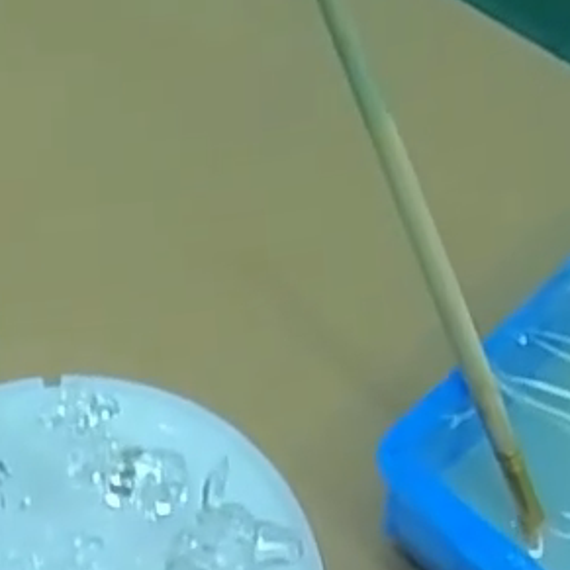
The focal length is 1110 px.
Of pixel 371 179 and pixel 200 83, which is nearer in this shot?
pixel 200 83

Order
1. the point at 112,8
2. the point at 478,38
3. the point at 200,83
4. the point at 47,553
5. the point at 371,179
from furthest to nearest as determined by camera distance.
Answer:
1. the point at 371,179
2. the point at 200,83
3. the point at 112,8
4. the point at 478,38
5. the point at 47,553

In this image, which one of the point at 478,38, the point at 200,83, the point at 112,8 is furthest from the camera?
the point at 200,83

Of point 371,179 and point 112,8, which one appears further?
point 371,179

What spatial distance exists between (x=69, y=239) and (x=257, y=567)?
0.414m

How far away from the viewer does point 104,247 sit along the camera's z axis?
65.0 centimetres

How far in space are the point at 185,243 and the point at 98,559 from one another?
0.410m

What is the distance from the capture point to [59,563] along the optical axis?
0.845 feet

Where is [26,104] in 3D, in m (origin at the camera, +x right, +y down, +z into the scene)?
(-0.129, -0.090, 0.562)

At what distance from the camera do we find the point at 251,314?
2.307 feet

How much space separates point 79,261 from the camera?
65.4 cm

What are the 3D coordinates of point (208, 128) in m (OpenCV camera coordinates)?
(-0.041, -0.084, 0.601)

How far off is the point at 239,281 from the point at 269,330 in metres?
0.040

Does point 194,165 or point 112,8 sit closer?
point 112,8

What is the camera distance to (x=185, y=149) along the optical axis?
1.998 feet

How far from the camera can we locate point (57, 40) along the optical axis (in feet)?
1.728

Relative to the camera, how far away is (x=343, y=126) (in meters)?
0.613

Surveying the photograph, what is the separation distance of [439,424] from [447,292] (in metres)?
0.031

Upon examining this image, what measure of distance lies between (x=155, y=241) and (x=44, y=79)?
0.452ft

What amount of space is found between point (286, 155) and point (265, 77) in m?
0.060

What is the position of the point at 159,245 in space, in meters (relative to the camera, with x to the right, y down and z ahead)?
(-0.074, -0.023, 0.659)

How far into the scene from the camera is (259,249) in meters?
0.670

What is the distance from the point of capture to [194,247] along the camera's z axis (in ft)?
2.181
